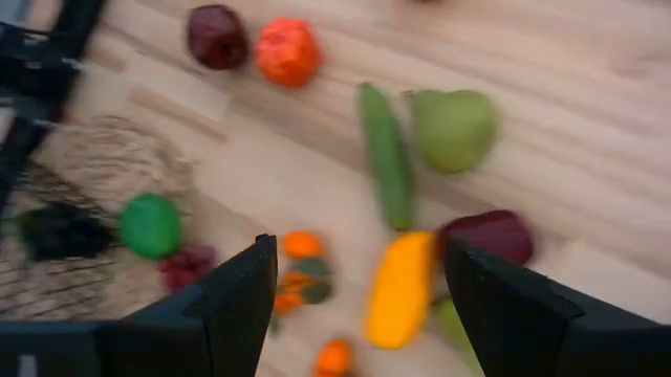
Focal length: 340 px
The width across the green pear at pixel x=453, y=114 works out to 71 mm.
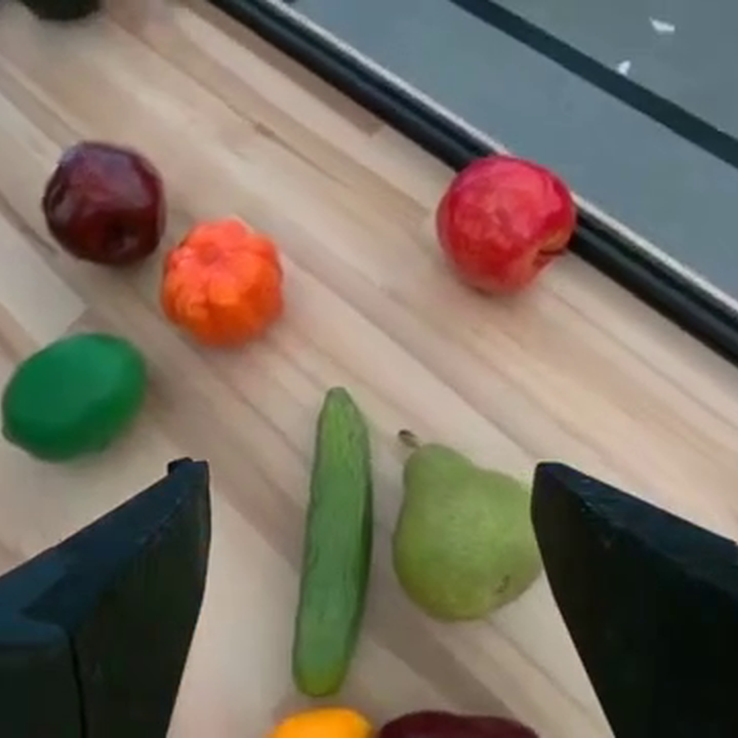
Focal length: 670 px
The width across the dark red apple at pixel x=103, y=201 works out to 75 mm.
